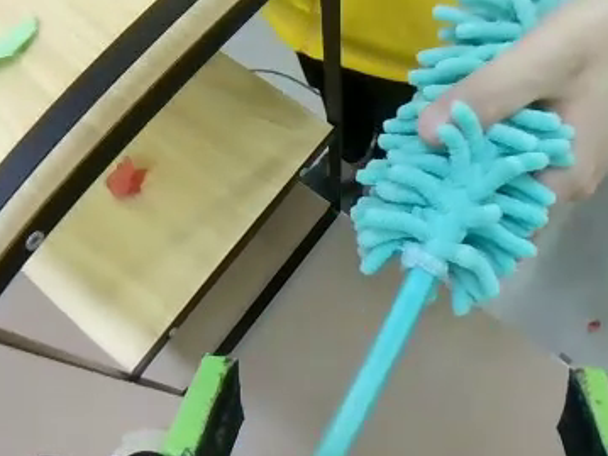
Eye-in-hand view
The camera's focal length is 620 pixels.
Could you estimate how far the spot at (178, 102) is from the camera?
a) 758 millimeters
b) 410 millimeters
b
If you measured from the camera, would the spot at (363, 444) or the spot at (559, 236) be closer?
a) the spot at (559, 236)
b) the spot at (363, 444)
b
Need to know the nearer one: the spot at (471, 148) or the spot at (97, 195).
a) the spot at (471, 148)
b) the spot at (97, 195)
a
